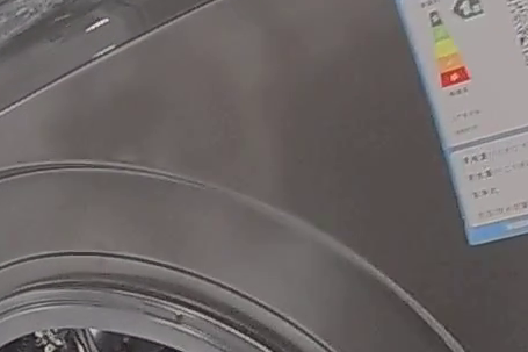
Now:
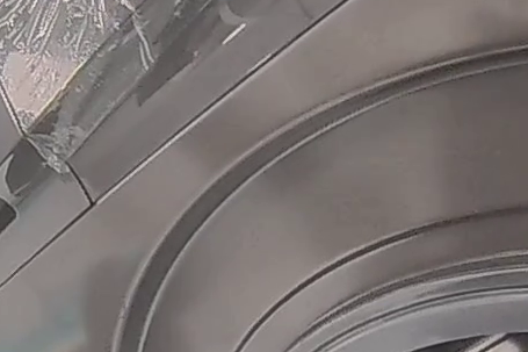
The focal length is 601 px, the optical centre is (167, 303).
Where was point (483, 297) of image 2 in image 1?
[75, 306]
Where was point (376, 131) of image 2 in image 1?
[14, 195]
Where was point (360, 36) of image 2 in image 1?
[2, 139]
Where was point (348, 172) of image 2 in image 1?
[0, 215]
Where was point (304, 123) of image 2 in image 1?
out of view
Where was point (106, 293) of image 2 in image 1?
out of view
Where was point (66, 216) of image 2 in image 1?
out of view
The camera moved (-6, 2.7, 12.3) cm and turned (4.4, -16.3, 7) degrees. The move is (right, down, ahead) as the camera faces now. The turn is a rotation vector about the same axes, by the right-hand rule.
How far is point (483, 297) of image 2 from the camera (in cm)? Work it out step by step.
Match in image 1: (75, 306)
Lens distortion: too large to triangulate
Estimated depth ≈ 18.2 cm
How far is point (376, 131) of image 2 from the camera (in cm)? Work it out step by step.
Match in image 1: (14, 195)
Lens distortion: too large to triangulate
Estimated depth ≈ 17.7 cm
